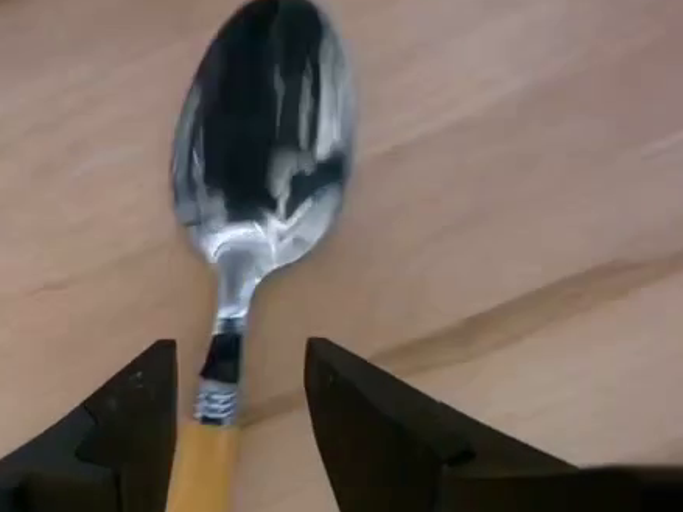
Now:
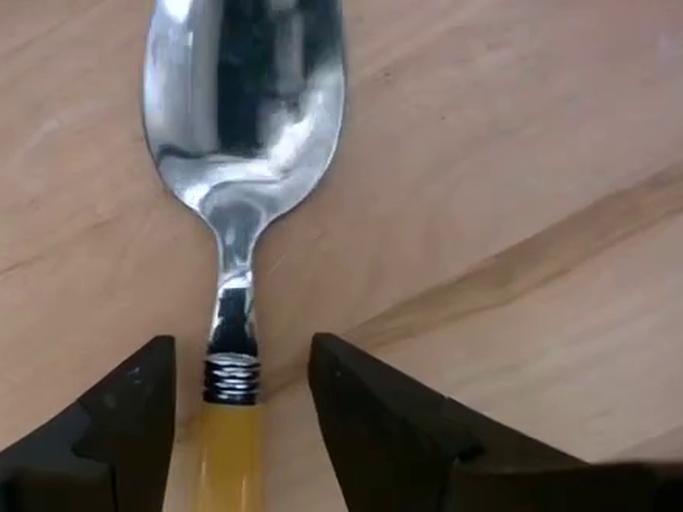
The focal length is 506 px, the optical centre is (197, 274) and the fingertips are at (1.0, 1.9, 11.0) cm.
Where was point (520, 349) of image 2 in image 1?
[480, 397]
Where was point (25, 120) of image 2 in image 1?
[67, 155]
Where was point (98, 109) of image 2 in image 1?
[136, 154]
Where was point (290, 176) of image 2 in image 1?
[294, 232]
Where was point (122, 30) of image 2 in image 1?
[165, 84]
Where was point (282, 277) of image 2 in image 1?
[276, 322]
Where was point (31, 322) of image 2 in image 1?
[54, 340]
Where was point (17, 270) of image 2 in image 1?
[46, 292]
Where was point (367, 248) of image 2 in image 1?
[356, 303]
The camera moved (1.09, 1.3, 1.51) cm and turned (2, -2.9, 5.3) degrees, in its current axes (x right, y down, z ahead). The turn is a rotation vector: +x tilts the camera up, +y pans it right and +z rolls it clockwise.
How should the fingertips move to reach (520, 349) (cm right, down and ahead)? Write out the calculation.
In image 1: (480, 397)
Lens distortion: small
Corrected for the turn = (480, 397) rotated by (-2, 2.9, -5.3) degrees = (529, 391)
Parallax in y = 391 - 349 = 42 px
Pixels from centre = 391 - 274 = 117 px
Depth = (focal length · move down - pixels from centre · move ahead) / parallax = (506 · 1.3 - 117 · 1.51) / 42 = (657.8 - 176.67) / 42 = 481.13 / 42 = 11.5 cm
Right of the camera = (x - centre x) · depth / focal length = (520 - 197) · 11.5 / 506 = 7.3 cm
Down from the camera = (y - centre y) · depth / focal length = (349 - 274) · 11.5 / 506 = 1.7 cm
Offset = (right, down, depth) - fingertips = (7.3, 1.7, 11.5) - (1.0, 1.9, 11.0) = (6.3, -0.2, 0.5) cm
If I closed now, would that point be between the fingertips? no
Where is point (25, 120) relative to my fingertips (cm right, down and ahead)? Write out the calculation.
In image 1: (67, 155)
Lens distortion: small
Corrected for the turn = (67, 155) rotated by (-2, 2.9, -5.3) degrees = (85, 186)
Parallax in y = 186 - 120 = 66 px
Pixels from centre = 186 - 274 = -88 px
Depth = (focal length · move down - pixels from centre · move ahead) / parallax = (506 · 1.3 - (-88) · 1.51) / 66 = (657.8 - (-132.88)) / 66 = 790.68 / 66 = 12.0 cm
Right of the camera = (x - centre x) · depth / focal length = (25 - 197) · 12.0 / 506 = -4.1 cm
Down from the camera = (y - centre y) · depth / focal length = (120 - 274) · 12.0 / 506 = -3.7 cm
Offset = (right, down, depth) - fingertips = (-4.1, -3.7, 12.0) - (1.0, 1.9, 11.0) = (-5.1, -5.6, 1.0) cm
If I closed now, would that point be between the fingertips? no
